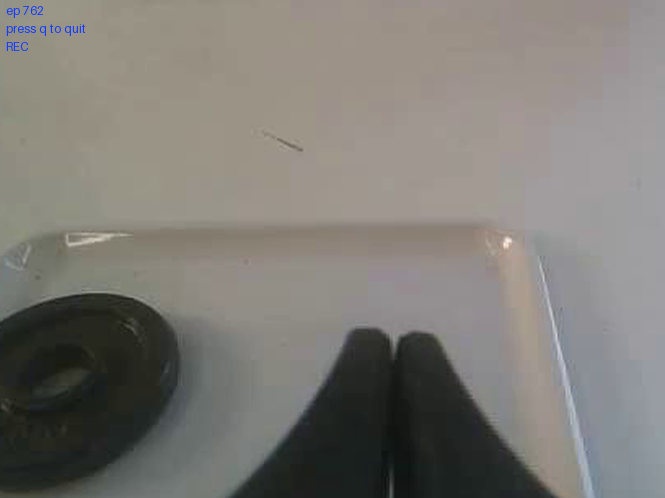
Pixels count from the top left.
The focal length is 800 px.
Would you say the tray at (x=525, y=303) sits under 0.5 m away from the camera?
Yes.
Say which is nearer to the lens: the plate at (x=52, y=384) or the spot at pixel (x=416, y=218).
The plate at (x=52, y=384).
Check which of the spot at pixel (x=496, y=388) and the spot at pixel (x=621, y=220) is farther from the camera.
The spot at pixel (x=621, y=220).
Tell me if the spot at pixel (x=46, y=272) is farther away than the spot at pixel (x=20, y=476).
Yes.
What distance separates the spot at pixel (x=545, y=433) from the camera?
0.299 m.
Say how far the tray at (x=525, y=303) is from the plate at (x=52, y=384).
0.199 m.
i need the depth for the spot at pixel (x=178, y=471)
0.308 m.
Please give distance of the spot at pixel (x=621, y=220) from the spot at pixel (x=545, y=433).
0.139 m.
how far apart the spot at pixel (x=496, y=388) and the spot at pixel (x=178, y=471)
0.122 m.
